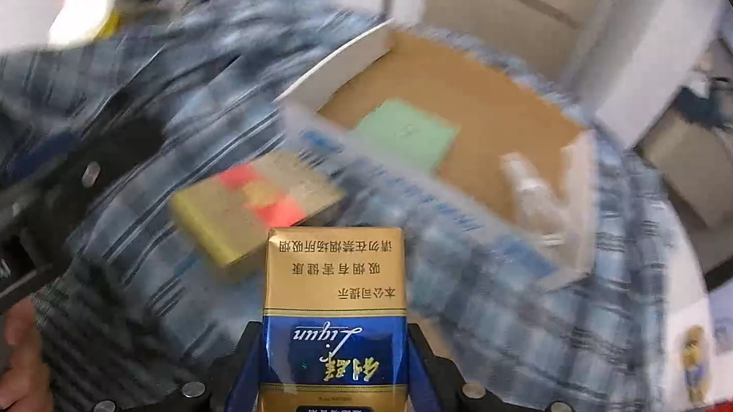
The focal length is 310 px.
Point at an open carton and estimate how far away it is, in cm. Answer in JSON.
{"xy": [484, 113], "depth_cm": 26.3}
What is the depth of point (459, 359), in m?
0.172
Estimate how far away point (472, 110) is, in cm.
26.4
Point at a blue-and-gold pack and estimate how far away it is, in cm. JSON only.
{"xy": [334, 337], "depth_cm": 10.5}
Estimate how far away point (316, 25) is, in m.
0.323
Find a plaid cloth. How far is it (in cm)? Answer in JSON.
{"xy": [525, 327], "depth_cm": 18.0}
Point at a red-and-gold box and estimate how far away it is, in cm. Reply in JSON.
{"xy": [257, 207], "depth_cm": 16.2}
